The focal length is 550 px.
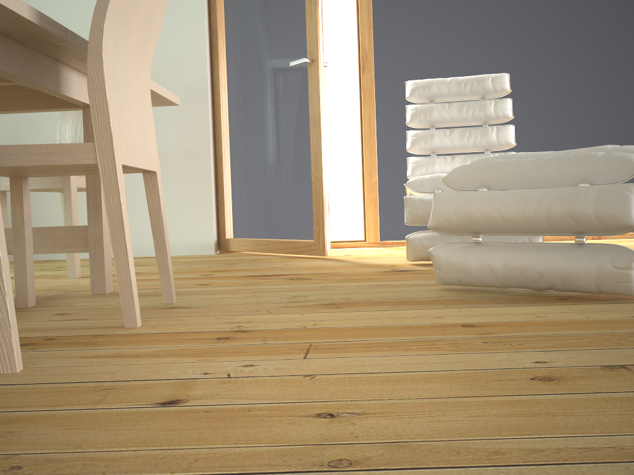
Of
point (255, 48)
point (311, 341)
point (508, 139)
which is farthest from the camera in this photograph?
point (255, 48)

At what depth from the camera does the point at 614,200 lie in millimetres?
1385

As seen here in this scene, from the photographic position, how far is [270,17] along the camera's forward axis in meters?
3.01

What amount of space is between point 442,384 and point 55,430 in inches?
20.9

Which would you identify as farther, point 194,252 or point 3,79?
point 194,252

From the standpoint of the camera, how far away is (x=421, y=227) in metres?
3.48

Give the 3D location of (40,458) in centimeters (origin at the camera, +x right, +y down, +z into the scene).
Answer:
(-31, 25, 63)

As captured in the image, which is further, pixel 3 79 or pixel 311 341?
pixel 3 79

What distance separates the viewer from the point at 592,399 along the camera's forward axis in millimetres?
746

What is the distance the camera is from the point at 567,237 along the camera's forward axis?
11.3 feet

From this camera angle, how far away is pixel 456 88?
9.93ft

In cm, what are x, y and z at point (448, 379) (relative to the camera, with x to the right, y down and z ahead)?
(20, 22, 85)

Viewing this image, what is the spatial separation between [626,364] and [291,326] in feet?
2.17

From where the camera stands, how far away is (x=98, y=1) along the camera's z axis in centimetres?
126

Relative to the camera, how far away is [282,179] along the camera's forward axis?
119 inches

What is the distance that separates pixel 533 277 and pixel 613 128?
7.93 ft

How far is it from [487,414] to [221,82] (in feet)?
9.90

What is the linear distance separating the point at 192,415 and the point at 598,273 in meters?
1.12

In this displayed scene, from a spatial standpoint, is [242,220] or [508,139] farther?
[242,220]

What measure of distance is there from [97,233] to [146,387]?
1121 mm

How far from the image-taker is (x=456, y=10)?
11.1 ft

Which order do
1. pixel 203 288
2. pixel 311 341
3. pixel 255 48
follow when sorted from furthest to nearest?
pixel 255 48 > pixel 203 288 > pixel 311 341

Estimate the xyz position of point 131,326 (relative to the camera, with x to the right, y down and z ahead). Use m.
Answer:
(-0.44, 0.21, 1.31)
